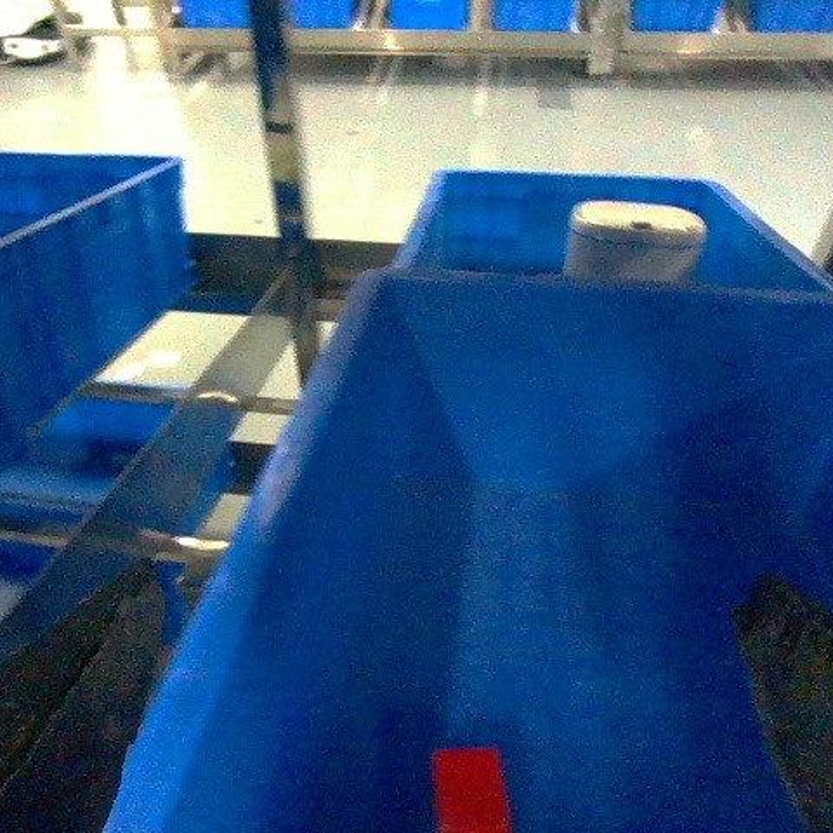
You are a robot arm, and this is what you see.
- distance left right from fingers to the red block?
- For the red block: 29 millimeters right.
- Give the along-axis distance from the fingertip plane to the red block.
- Approximately 111 millimeters.
